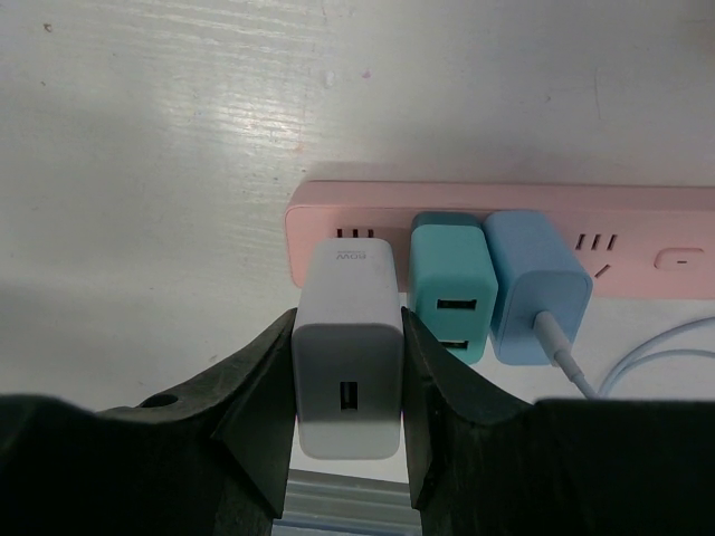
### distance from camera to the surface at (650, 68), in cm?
Estimated at 16.6 centimeters.

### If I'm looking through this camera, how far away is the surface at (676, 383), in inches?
Its depth is about 10.3 inches.

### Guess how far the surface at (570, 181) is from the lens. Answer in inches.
The camera is 7.6 inches from the surface at (570, 181).

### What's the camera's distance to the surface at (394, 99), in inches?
It's roughly 7.0 inches from the lens.

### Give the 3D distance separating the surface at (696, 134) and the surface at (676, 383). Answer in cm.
Close to 15.8 centimeters.

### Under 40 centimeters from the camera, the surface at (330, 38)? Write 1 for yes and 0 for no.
1

